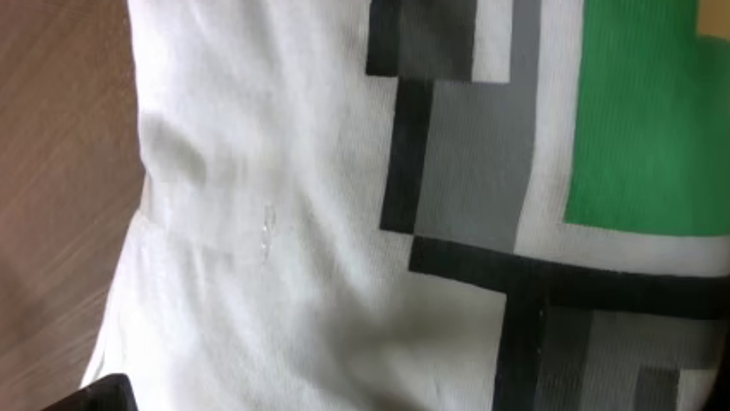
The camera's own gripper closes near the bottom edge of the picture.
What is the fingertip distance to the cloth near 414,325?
It's 1.8 centimetres.

